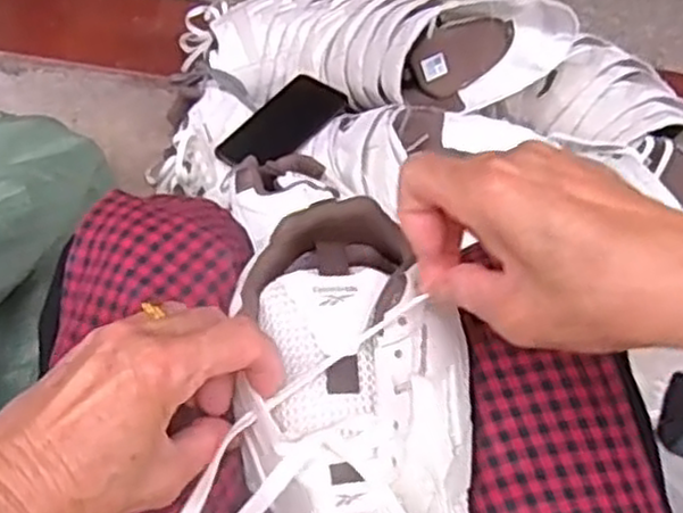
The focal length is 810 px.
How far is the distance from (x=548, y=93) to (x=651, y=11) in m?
0.498

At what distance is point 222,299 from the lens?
0.420 m

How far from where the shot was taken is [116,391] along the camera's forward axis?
1.005 ft

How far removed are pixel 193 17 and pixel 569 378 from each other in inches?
30.12

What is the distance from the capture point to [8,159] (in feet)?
2.719

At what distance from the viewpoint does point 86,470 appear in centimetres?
30.2

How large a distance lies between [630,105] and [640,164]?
0.080 meters

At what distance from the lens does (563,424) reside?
0.426 metres

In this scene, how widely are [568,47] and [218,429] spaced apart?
0.742 meters

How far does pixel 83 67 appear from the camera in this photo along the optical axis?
1.077m

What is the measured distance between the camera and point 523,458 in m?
0.417

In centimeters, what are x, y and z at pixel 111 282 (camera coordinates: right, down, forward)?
(-12.2, 1.4, 41.3)

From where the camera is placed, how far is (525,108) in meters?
1.042

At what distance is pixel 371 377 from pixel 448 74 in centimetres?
65.3

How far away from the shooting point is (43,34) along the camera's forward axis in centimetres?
111.3

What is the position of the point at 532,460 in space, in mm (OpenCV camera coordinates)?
(92, 101, 417)

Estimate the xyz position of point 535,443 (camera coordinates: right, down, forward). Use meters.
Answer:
(0.095, 0.094, 0.421)

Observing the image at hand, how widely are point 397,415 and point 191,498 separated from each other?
0.102 meters
